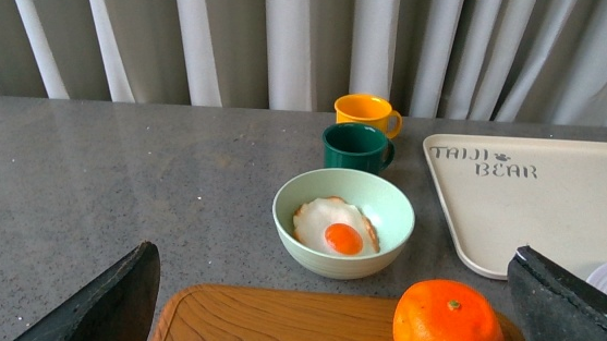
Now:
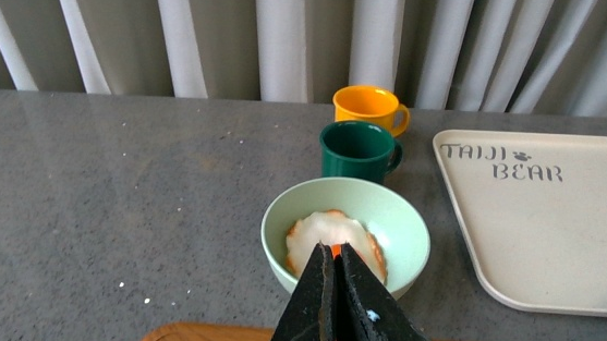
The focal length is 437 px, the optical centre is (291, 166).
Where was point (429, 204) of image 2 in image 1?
[418, 195]
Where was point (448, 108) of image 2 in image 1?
[438, 116]
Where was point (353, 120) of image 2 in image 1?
[351, 122]
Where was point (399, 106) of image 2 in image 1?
[392, 111]
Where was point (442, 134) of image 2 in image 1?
[432, 138]
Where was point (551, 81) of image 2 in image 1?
[531, 92]
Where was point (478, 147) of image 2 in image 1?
[464, 149]
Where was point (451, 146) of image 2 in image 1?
[439, 148]
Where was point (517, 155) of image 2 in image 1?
[497, 156]
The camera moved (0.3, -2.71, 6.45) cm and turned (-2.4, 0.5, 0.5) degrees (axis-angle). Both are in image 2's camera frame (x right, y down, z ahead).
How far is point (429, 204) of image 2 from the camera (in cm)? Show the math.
In image 1: (418, 195)
Lens distortion: small
Without the rotation = (418, 195) rotated by (2.4, -0.5, -0.5) degrees = (414, 176)
Disparity in y = 176 − 204 = -28 px
Pixels from centre = 176 − 166 = 10 px
Depth = (focal length × move down − pixels from centre × move ahead) / disparity = (437 × (-2.71) − 10 × 6.45) / (-28) = (-1184.27 − 64.5) / (-28) = -1248.77 / (-28) = 44.6 cm
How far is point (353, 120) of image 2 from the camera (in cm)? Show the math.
In image 1: (351, 122)
Lens distortion: small
Without the rotation = (351, 122) rotated by (2.4, -0.5, -0.5) degrees = (347, 103)
Disparity in y = 103 − 120 = -17 px
Pixels from centre = 103 − 166 = -63 px
Depth = (focal length × move down − pixels from centre × move ahead) / disparity = (437 × (-2.71) − (-63) × 6.45) / (-17) = (-1184.27 − (-406.35)) / (-17) = -777.92 / (-17) = 45.8 cm
